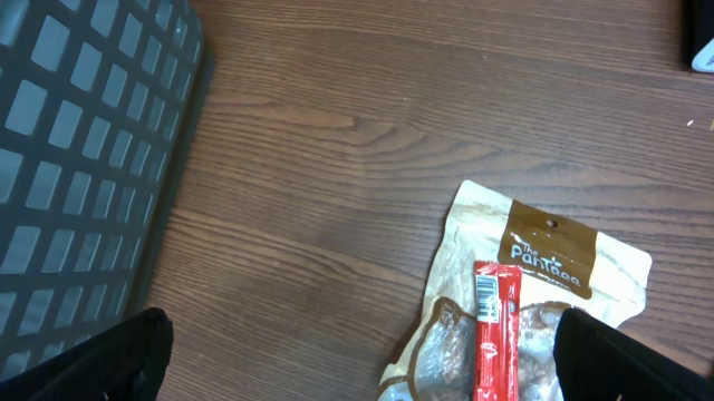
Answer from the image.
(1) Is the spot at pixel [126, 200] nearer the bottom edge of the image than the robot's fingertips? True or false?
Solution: false
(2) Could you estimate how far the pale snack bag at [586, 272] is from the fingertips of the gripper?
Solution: 24.4 centimetres
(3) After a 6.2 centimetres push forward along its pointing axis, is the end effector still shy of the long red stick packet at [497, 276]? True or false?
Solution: true
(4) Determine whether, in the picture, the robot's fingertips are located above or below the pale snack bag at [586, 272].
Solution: below
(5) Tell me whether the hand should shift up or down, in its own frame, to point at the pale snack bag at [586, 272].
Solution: down
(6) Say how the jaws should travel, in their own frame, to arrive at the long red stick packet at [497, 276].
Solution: 10.2 centimetres right, 9.3 centimetres down and 14.2 centimetres forward
